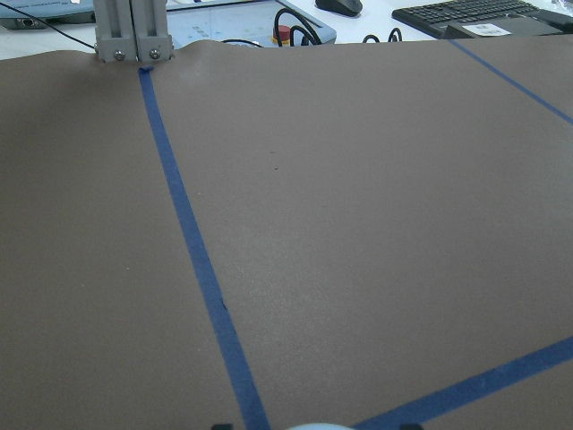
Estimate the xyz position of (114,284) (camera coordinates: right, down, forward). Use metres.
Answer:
(-0.093, 0.036, 0.224)

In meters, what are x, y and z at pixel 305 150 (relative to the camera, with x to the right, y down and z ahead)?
(0.015, -0.053, 0.335)

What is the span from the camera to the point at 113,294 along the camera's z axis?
219mm

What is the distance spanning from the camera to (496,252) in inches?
10.76

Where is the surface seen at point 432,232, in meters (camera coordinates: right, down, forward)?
(0.099, 0.011, 0.281)

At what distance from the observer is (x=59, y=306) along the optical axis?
0.210 meters

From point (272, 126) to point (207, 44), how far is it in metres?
0.160

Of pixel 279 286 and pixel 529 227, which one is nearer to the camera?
pixel 279 286

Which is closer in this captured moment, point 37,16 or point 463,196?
point 463,196

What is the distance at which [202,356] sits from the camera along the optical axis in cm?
20.0

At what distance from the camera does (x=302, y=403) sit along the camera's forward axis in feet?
0.618

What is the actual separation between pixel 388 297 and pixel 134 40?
331 millimetres

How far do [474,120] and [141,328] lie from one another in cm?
35.2

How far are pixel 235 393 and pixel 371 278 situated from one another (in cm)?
10.3

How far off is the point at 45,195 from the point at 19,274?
0.064 metres

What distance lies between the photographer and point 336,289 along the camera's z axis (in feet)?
0.778

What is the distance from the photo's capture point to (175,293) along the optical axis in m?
0.224

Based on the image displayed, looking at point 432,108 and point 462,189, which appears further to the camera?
point 432,108

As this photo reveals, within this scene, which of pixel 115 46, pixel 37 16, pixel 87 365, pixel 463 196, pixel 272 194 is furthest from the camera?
pixel 37 16

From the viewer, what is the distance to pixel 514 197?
0.318 m

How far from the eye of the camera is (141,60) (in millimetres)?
404

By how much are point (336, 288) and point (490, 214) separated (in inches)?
5.55

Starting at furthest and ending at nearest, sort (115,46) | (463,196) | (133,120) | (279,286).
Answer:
(115,46), (133,120), (463,196), (279,286)
